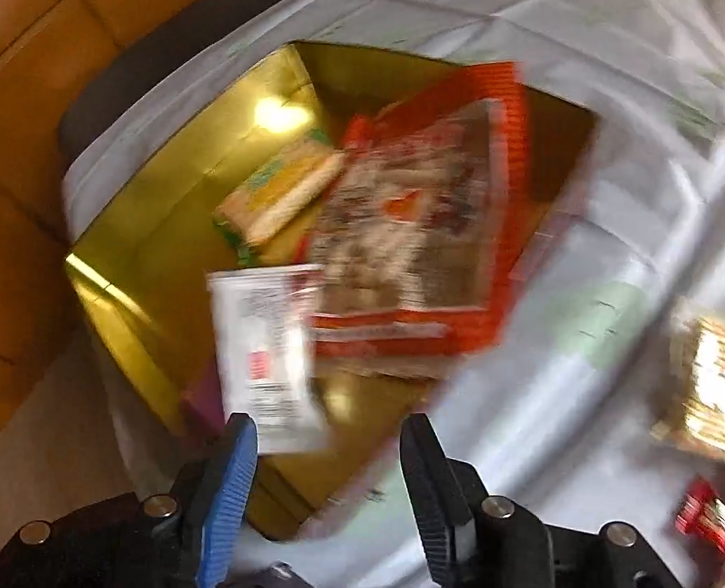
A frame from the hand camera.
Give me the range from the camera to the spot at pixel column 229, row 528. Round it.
7 cm
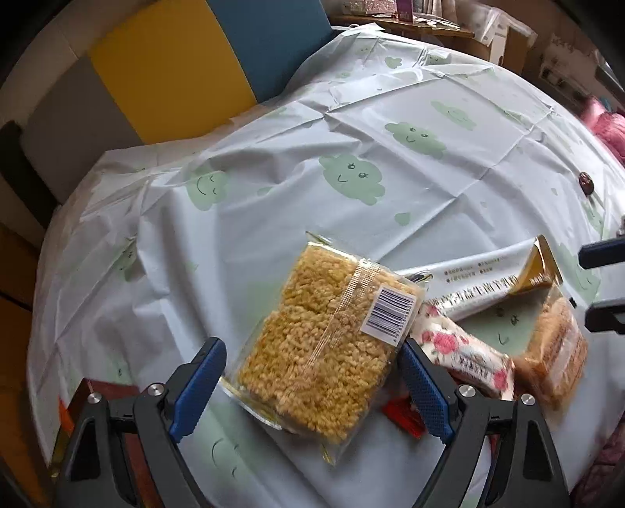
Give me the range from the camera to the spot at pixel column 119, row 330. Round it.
16 cm
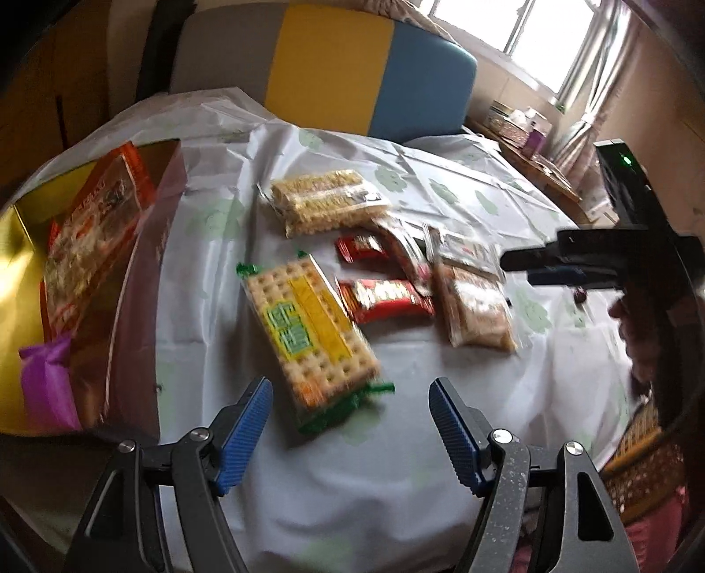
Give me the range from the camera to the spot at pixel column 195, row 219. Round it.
19 cm
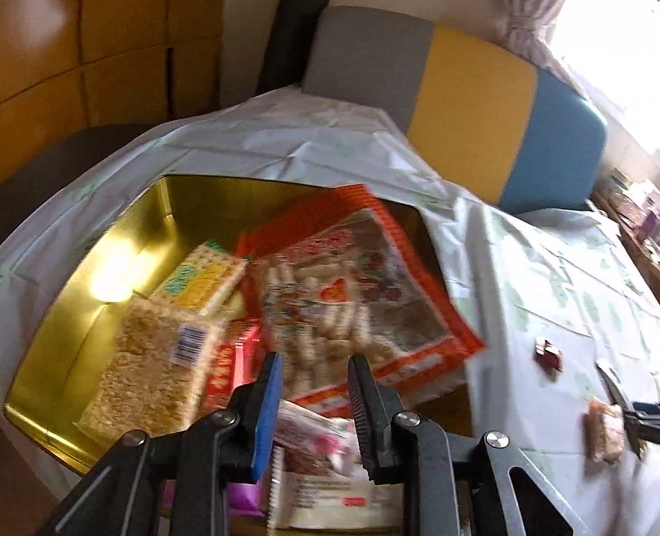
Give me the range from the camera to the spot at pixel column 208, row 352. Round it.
16 cm
